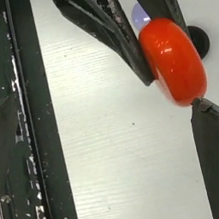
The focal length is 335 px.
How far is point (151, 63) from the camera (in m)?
0.17
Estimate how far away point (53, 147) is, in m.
0.45
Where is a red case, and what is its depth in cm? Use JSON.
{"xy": [173, 62], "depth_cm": 16.1}
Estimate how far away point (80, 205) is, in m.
0.43
